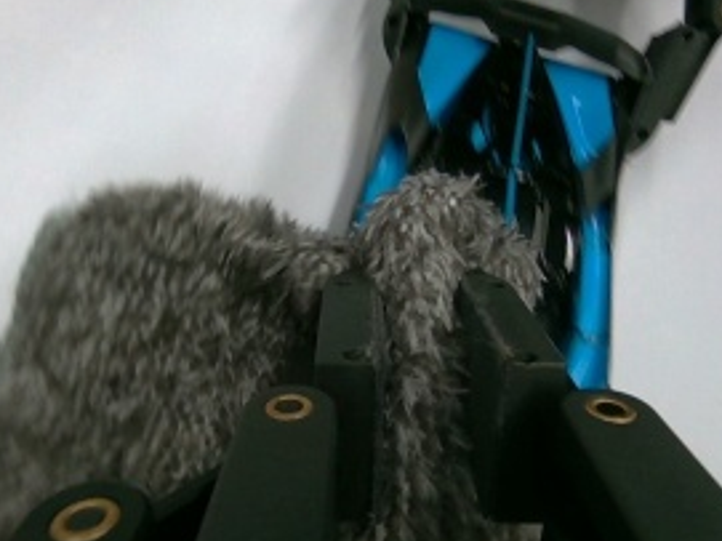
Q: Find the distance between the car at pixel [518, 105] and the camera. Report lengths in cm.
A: Somewhere near 14.7 centimeters.
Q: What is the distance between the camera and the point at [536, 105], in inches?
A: Looks like 5.8 inches.
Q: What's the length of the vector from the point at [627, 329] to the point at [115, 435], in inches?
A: Somewhere around 5.1 inches.
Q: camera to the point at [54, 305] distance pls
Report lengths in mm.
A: 103 millimeters.
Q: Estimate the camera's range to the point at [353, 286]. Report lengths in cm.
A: The point at [353, 286] sits about 9.5 centimeters away.
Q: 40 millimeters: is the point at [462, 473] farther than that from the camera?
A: Yes.
